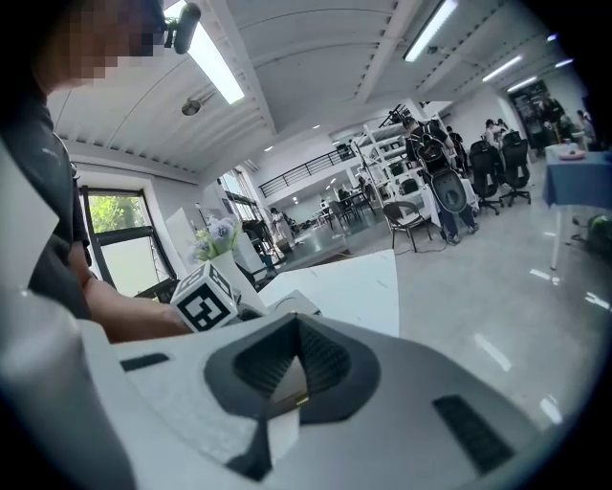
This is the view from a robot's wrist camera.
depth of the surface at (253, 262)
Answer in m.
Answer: 2.77
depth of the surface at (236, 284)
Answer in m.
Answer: 0.38
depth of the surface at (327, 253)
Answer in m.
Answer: 2.68
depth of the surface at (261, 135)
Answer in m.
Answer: 2.32
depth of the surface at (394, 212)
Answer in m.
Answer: 2.04
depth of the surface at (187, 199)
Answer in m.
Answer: 2.19
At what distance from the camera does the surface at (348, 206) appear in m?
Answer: 3.83
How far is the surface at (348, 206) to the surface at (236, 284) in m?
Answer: 3.93
